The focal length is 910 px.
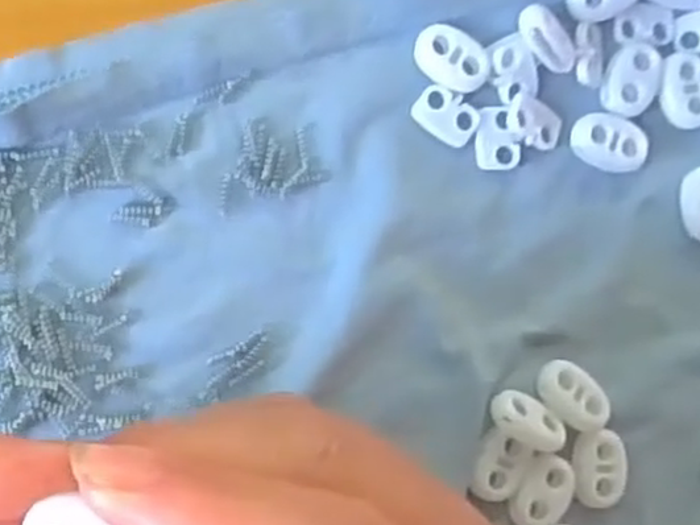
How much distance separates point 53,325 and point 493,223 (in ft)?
0.425

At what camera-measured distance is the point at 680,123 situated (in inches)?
11.68

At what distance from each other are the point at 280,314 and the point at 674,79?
5.34 inches

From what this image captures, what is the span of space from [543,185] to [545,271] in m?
0.025

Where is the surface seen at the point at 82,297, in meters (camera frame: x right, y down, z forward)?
(-0.071, 0.009, 0.234)

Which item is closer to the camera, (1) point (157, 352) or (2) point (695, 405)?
(1) point (157, 352)

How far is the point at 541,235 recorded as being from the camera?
0.925 ft

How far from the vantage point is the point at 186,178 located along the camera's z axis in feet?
0.811

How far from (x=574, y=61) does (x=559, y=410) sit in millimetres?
100

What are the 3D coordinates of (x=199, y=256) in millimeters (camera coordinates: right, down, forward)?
(-41, -2, 247)

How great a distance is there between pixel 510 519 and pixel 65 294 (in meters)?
0.140

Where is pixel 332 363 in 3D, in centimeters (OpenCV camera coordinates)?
(-0.6, 2.8, 25.4)

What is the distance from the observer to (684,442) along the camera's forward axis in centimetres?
29.0

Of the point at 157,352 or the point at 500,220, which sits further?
the point at 500,220

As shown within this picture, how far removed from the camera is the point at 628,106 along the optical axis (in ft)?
0.950

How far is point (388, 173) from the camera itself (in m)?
0.266

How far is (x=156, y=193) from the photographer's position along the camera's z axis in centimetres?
24.4

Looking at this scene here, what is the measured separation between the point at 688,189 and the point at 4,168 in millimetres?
198

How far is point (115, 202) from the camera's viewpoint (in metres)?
0.241

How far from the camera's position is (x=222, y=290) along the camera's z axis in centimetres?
24.8

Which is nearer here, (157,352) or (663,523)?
(157,352)
